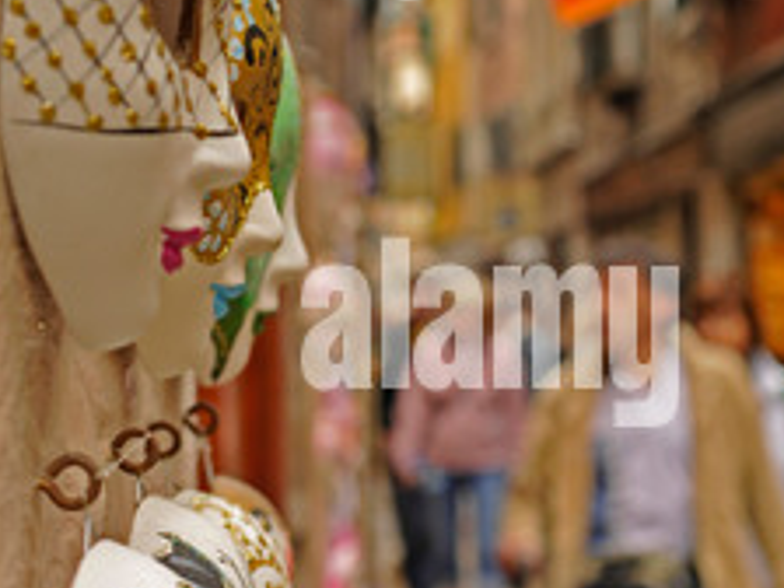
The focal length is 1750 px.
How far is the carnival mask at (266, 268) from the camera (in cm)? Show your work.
Edges: (296, 68), (213, 373)
Actual size ≈ 20.9 cm
Apparent size = sqrt((296 - 213)^2 + (373 - 68)^2) = 316 px
Depth = focal length * actual size / apparent size = 1750 * 20.9 / 316 = 115.7 cm
